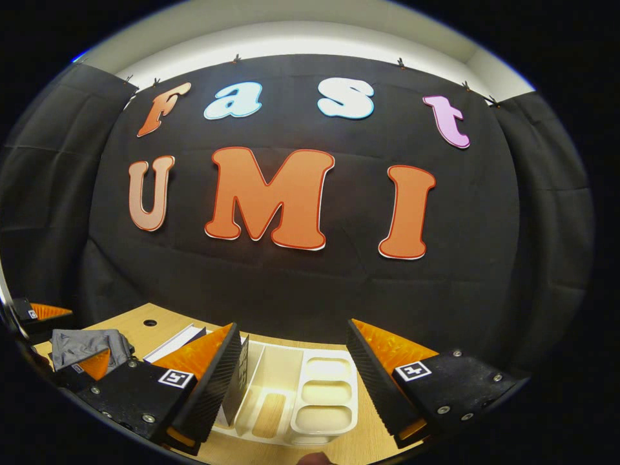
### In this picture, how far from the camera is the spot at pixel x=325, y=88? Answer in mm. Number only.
504

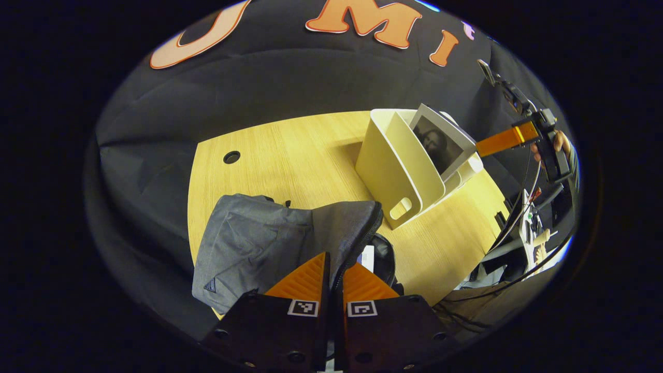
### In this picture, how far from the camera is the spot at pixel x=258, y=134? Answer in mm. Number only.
497

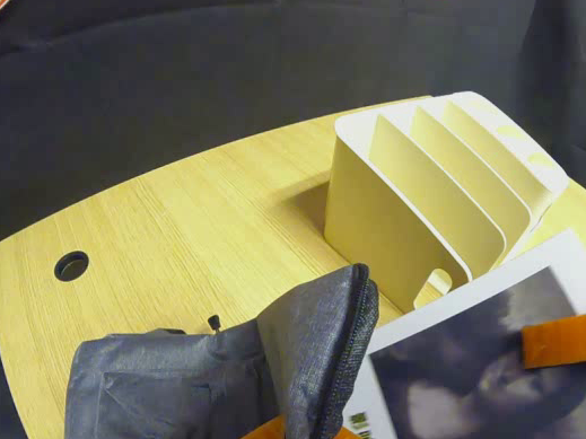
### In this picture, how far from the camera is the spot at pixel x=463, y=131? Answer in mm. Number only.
509

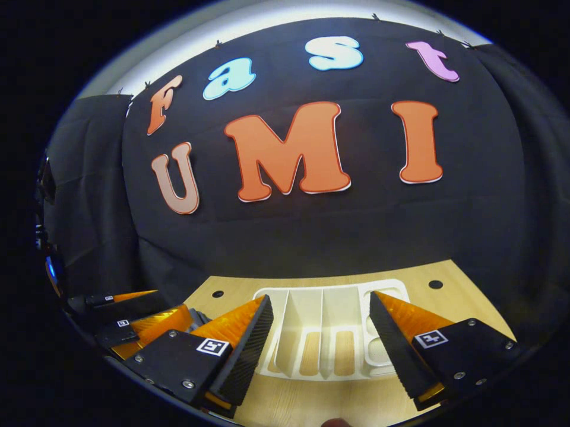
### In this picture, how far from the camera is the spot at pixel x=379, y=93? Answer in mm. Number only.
386

